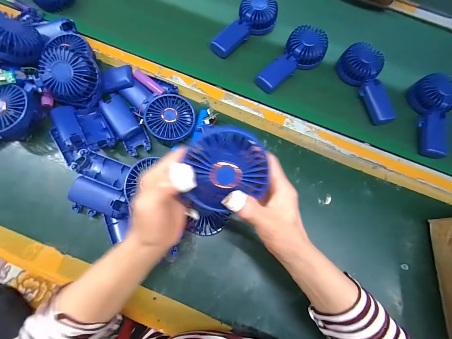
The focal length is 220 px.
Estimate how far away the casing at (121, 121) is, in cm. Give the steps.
Edge pixels: (109, 94), (148, 151)
True size ≈ 12.7 cm
Size in the image = √((148 - 109)² + (151 - 94)²) = 69 px
Distance = focal length · true size / size in the image = 220 · 12.7 / 69 = 40.5 cm
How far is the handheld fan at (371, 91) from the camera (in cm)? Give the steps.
Edge pixels: (347, 48), (396, 117)
True size ≈ 17.9 cm
Size in the image = √((396 - 347)² + (117 - 48)²) = 85 px
Distance = focal length · true size / size in the image = 220 · 17.9 / 85 = 46.3 cm
